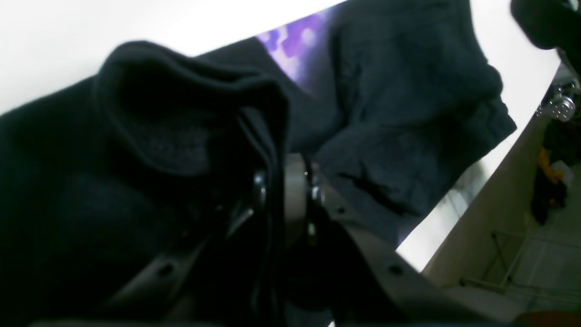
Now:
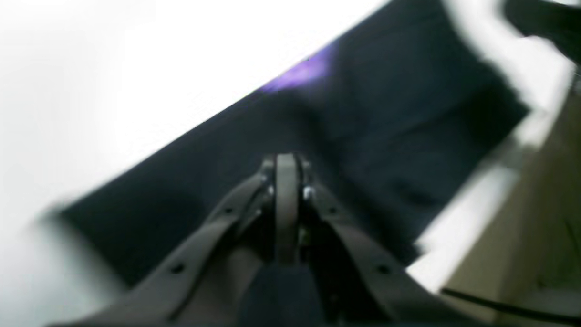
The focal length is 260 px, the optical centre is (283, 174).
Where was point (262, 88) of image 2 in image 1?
[236, 45]
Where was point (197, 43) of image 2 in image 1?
out of view
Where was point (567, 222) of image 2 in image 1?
[491, 233]
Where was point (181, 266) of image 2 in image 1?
on the gripper
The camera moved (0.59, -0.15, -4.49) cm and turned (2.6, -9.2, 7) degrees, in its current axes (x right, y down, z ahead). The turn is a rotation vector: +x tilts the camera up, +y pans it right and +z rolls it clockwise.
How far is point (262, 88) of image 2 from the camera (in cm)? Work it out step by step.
In image 1: (236, 45)
Lens distortion: small
With the camera's turn undone = (236, 45) rotated by (-2.6, 9.2, -7) degrees = (265, 66)
Disparity in y = 66 - 88 = -22 px
Pixels from centre = 66 - 174 = -108 px
Depth = (focal length × move down - pixels from centre × move ahead) / disparity = (260 × (-0.15) - (-108) × (-4.49)) / (-22) = (-39 - 484.92) / (-22) = -523.92 / (-22) = 23.8 cm
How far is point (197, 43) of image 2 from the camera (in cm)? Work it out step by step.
In image 1: out of view, so can't triangulate
Estimated depth ≈ 21.9 cm
